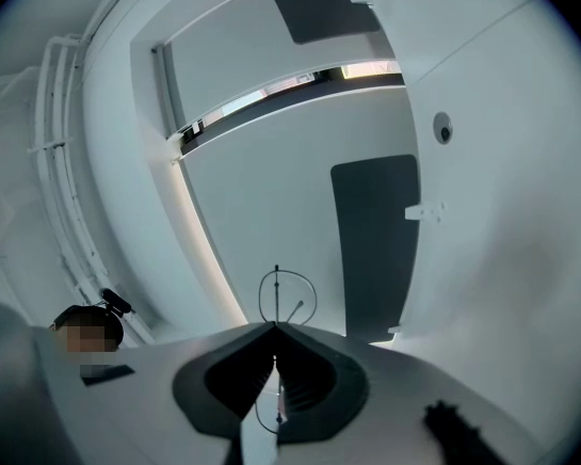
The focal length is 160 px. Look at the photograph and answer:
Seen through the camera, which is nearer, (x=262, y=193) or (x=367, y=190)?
(x=367, y=190)

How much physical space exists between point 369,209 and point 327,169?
0.257m

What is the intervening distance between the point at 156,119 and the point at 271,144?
701mm

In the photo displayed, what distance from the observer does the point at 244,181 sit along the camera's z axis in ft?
2.295

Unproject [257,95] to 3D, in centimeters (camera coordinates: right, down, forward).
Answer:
(-14.5, -65.8, 63.4)

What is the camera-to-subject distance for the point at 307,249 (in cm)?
75.7

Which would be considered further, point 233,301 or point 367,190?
point 233,301

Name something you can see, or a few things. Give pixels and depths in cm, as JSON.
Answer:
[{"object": "round lens", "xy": [286, 293], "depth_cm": 89.4}]

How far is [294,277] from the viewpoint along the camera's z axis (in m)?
0.832

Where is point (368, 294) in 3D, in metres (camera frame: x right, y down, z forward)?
(0.299, 0.233, 0.559)

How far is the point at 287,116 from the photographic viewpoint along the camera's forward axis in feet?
1.844

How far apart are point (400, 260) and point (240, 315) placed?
3.668 ft

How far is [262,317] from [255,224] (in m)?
0.689

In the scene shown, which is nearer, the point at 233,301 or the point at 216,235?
the point at 216,235

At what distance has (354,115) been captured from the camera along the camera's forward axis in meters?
0.512

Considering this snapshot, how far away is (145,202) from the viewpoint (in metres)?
0.704

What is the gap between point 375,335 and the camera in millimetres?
643

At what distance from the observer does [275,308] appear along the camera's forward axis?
0.975 m
